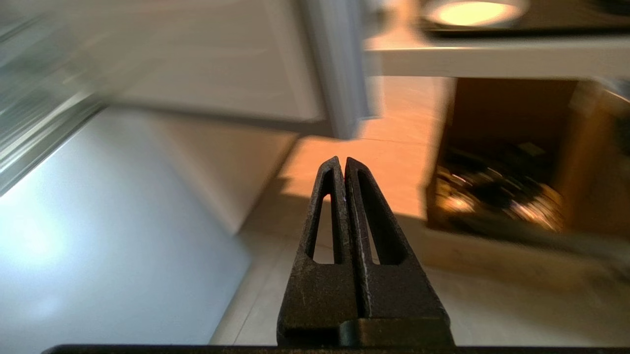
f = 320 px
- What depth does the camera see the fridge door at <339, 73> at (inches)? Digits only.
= 14.0
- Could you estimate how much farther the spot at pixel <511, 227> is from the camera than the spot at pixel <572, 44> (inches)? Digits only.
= 23.4
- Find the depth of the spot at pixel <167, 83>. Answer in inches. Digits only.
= 17.6
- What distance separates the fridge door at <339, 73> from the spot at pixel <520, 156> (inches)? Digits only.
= 44.6
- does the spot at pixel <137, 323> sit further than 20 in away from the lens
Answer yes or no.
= Yes.
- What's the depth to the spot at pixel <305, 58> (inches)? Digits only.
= 13.6
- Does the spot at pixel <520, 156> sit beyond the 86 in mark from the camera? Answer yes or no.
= No.
